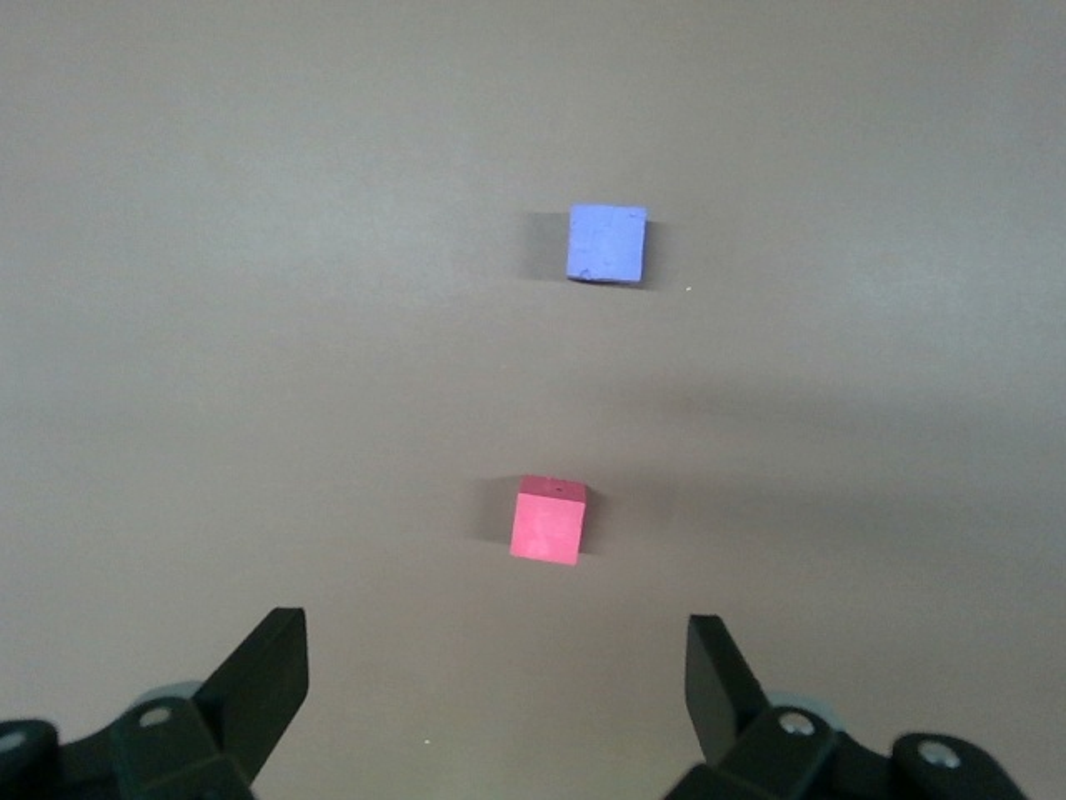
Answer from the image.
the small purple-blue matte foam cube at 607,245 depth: 53.1 centimetres.
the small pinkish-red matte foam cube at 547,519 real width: 6.3 centimetres.
